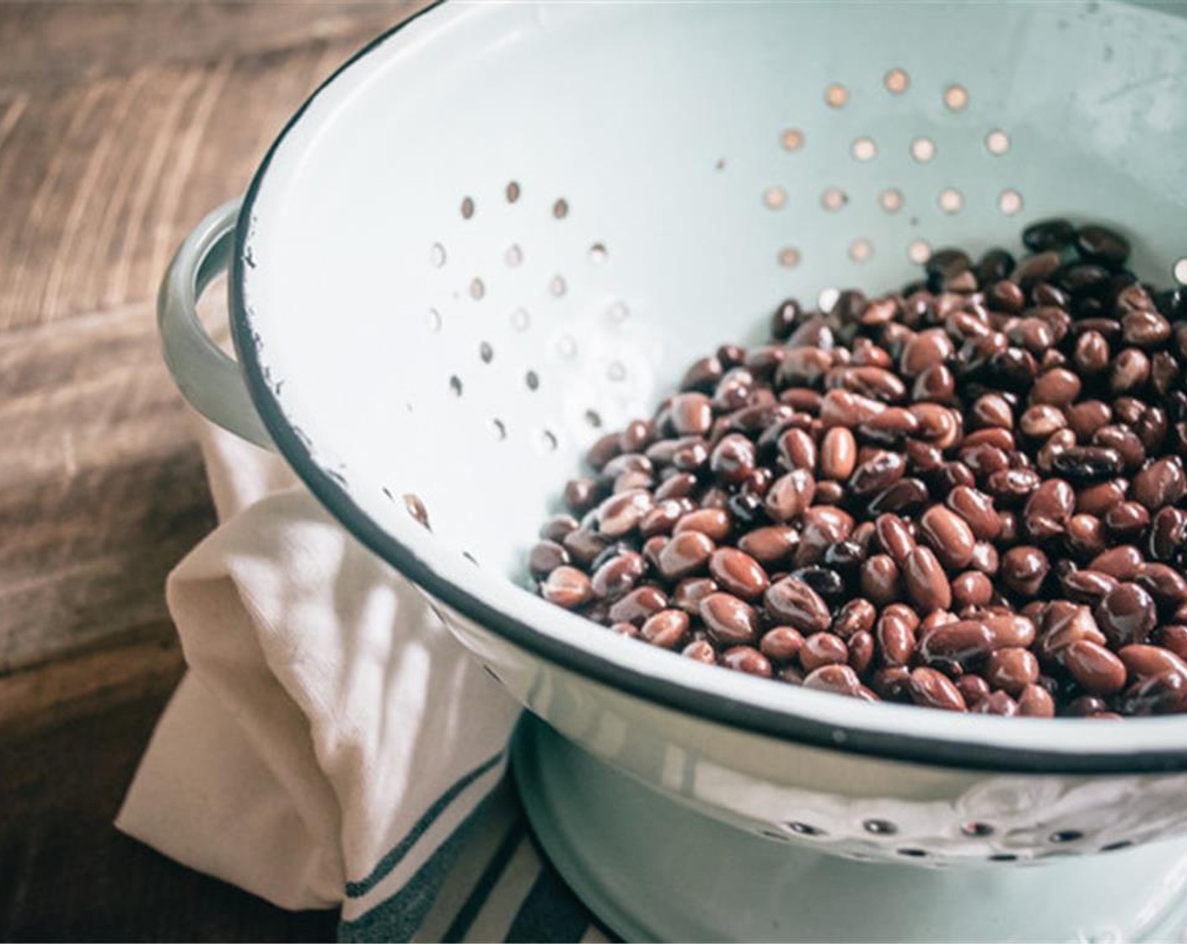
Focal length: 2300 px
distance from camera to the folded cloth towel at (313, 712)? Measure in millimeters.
About 555 mm.
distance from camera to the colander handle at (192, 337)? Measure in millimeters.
About 520 mm.
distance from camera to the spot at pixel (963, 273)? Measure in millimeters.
About 697 mm.
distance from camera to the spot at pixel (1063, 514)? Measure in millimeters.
About 611 mm.
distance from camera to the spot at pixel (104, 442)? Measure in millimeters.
About 681 mm.
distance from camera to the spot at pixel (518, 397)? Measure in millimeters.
About 657 mm.
